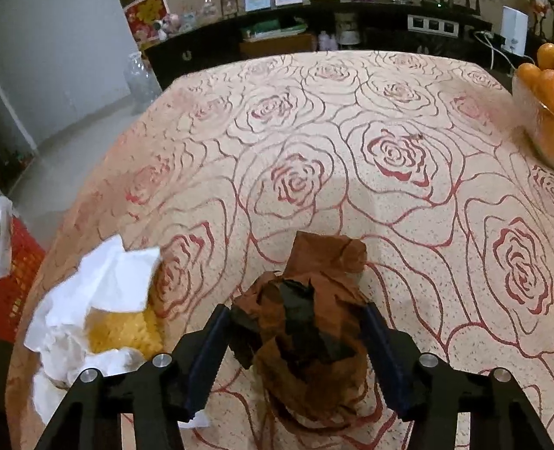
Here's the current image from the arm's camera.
Tell me the distance from the viewpoint to the surface at 188,58.
Around 111.4 centimetres.
Depth check: which is nearer the camera, the surface at 400,167 or the surface at 102,78?
The surface at 400,167.
Which is farther from the spot the photo was taken from, the surface at 463,65 or the surface at 460,327?
The surface at 463,65.
Checking: how far is the surface at 361,250 from my camera right now?
Around 11.5 centimetres.
